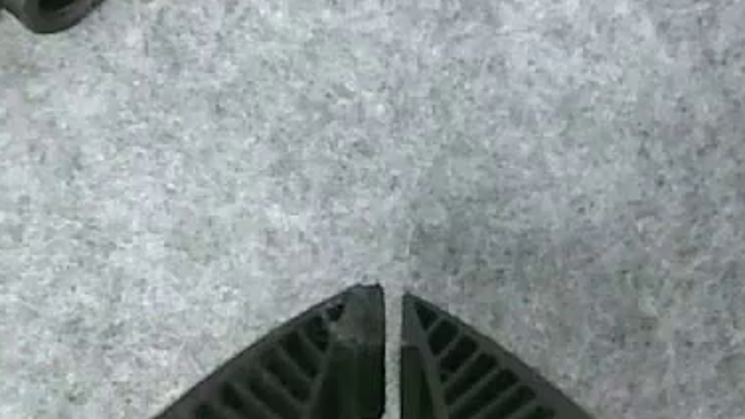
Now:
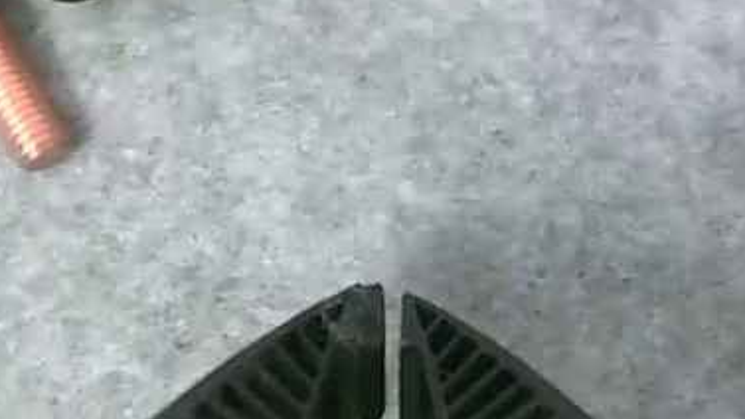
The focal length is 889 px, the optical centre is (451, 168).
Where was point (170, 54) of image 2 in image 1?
[27, 112]
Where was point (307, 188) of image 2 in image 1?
[176, 225]
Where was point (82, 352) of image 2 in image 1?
out of view
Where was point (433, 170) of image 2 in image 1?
[299, 190]
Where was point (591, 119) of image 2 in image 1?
[446, 118]
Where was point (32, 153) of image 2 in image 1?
out of view
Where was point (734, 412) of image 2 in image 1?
[621, 382]
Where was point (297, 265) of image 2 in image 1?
[177, 303]
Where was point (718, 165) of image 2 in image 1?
[574, 143]
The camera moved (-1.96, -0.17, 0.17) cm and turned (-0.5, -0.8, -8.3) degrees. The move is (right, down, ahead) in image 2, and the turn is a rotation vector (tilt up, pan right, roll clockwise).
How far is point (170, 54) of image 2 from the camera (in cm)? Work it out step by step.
In image 1: (27, 112)
Lens distortion: small
With the camera's turn undone = (27, 112) rotated by (0.5, 0.8, 8.3) degrees = (55, 45)
Shift in x = 55 - 170 = -115 px
Pixels from centre = 55 - 451 = -396 px
Depth = (focal length * move right - pixels from centre * move ahead) / shift = (889 * (-1.96) - (-396) * 0.17) / (-115) = (-1742.44 - (-67.32)) / (-115) = -1675.12 / (-115) = 14.6 cm
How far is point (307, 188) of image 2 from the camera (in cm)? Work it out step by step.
In image 1: (176, 225)
Lens distortion: small
With the camera's turn undone = (176, 225) rotated by (0.5, 0.8, 8.3) degrees = (185, 178)
Shift in x = 185 - 307 = -122 px
Pixels from centre = 185 - 451 = -266 px
Depth = (focal length * move right - pixels from centre * move ahead) / shift = (889 * (-1.96) - (-266) * 0.17) / (-122) = (-1742.44 - (-45.22)) / (-122) = -1697.22 / (-122) = 13.9 cm
